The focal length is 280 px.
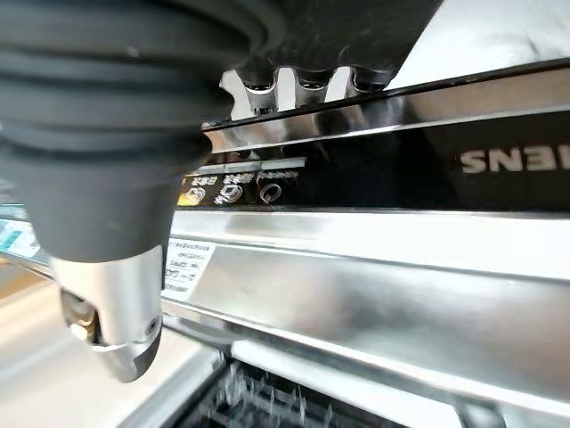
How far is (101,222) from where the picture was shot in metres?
0.07

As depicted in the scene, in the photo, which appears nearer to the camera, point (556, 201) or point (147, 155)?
point (147, 155)

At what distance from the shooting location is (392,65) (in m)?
0.10

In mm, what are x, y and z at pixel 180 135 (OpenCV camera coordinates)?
(-22, -22, 67)

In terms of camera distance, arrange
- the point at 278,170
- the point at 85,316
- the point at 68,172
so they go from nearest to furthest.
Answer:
the point at 68,172, the point at 85,316, the point at 278,170

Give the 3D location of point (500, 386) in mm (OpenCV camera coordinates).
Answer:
(78, 54, 96)

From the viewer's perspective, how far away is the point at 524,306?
105 millimetres

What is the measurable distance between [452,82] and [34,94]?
14.4 cm

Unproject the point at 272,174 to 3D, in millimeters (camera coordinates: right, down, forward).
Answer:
(1, -27, 140)

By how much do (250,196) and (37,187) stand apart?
0.09 metres

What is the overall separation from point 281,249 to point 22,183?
8.9 centimetres

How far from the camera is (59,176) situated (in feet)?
0.20

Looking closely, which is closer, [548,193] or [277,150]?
[548,193]

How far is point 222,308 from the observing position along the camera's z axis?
137 mm

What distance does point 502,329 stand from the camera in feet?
0.34

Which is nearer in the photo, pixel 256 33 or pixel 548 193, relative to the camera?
pixel 256 33

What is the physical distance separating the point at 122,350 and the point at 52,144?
80 mm

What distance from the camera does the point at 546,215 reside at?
0.10 metres

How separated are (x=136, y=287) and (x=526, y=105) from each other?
0.17 meters

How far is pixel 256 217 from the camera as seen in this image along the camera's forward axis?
5.30 inches

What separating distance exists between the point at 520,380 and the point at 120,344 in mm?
141

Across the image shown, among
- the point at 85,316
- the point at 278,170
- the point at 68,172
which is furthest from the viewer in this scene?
the point at 278,170

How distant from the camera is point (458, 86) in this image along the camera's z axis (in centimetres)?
12.1
